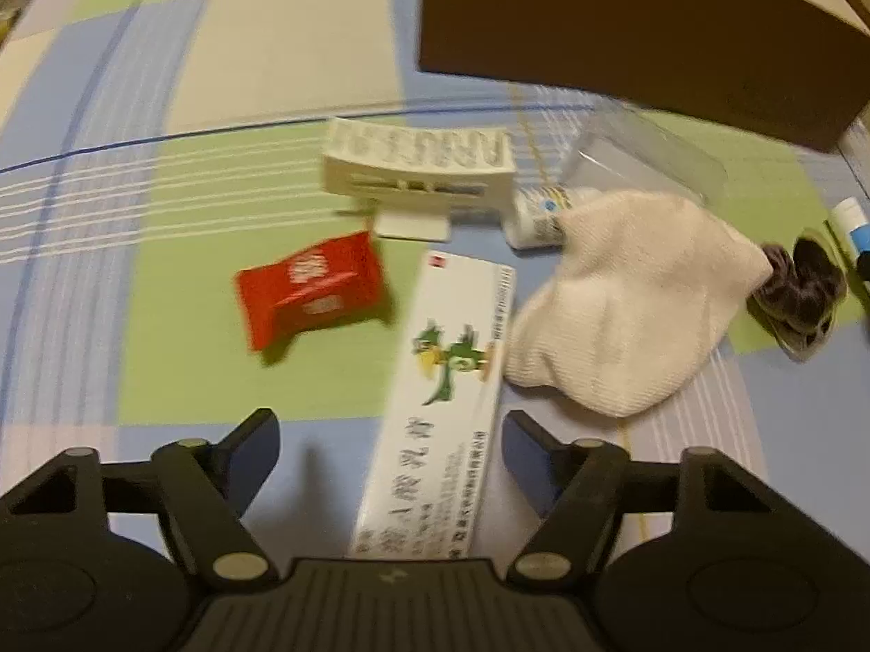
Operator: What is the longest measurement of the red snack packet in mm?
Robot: 61 millimetres
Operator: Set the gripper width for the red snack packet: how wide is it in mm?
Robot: 32 millimetres
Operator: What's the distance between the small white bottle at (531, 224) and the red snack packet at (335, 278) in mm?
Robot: 91 millimetres
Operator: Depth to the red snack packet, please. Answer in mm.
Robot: 204 millimetres
